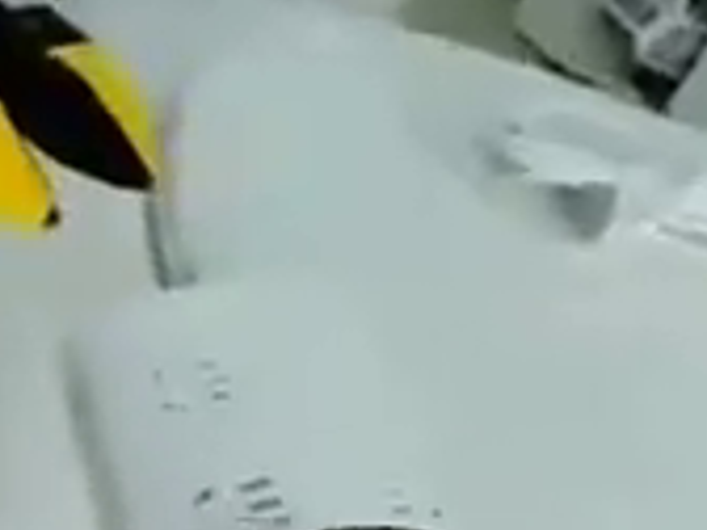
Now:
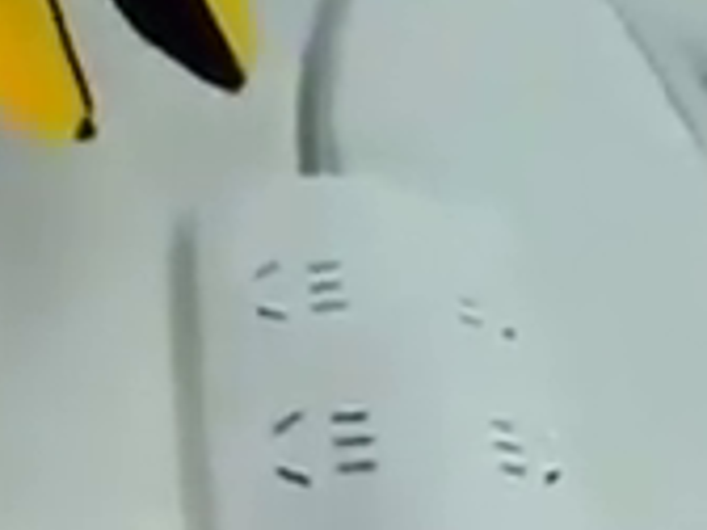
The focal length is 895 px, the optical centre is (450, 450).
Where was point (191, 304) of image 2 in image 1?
[91, 411]
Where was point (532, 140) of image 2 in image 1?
[359, 238]
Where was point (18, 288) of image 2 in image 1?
out of view
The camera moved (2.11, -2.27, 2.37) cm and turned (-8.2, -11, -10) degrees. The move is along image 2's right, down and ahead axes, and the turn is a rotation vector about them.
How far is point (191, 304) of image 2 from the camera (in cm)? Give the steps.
In image 1: (91, 411)
Lens distortion: too large to triangulate
Depth ≈ 24.4 cm
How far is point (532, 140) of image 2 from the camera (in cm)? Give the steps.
In image 1: (359, 238)
Lens distortion: too large to triangulate
Depth ≈ 35.6 cm
